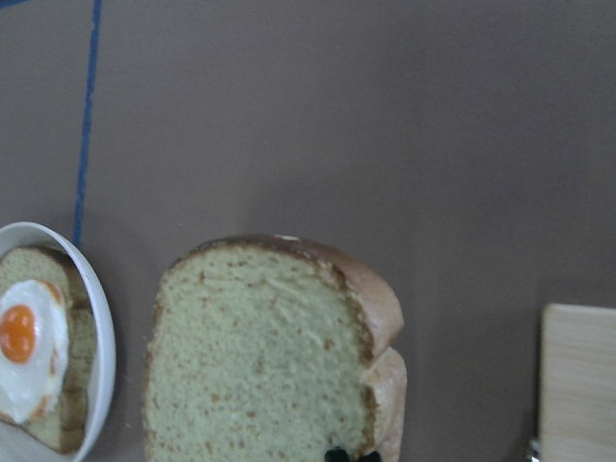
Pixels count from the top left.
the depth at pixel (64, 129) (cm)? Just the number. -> 41.5
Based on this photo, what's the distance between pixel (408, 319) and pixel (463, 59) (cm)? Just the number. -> 14.4
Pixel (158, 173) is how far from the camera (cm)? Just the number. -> 35.5
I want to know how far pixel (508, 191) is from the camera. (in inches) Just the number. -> 9.3
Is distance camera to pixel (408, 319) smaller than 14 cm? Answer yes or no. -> No
